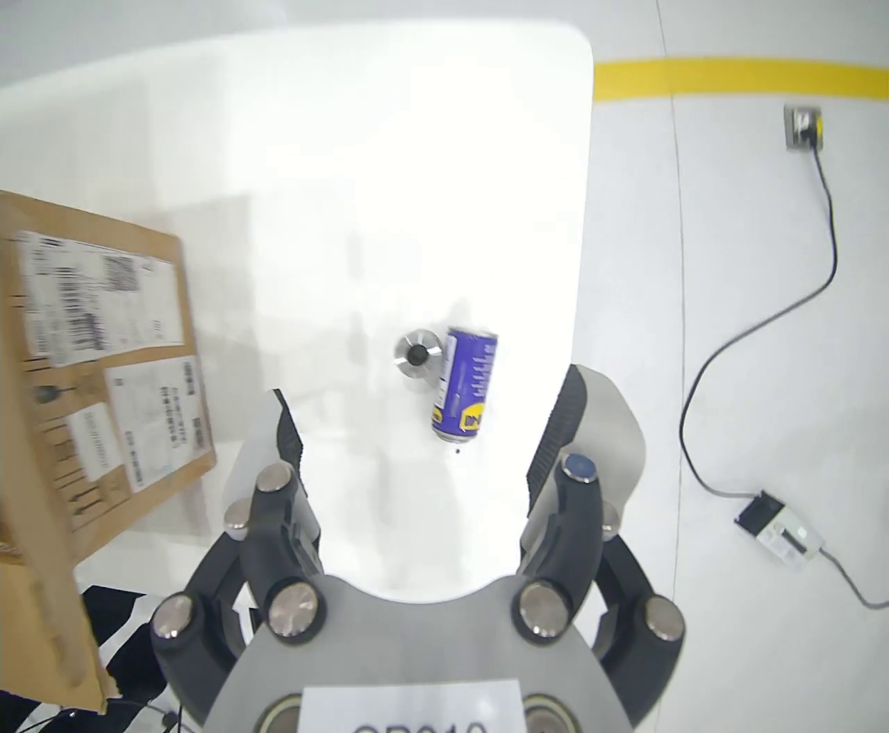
* **object width the blue can:** 41 mm.
* **the blue can z distance from camera:** 275 mm.
* **longest side of the blue can:** 96 mm.
